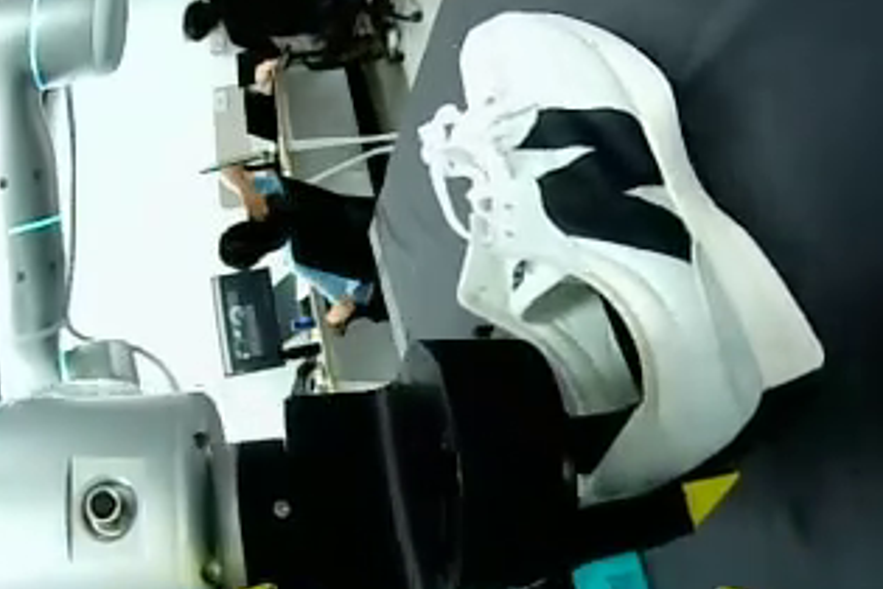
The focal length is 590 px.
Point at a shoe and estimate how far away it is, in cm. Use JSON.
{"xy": [598, 242], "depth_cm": 24.0}
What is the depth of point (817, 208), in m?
0.266
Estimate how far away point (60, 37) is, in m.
0.384
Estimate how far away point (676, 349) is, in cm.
22.4
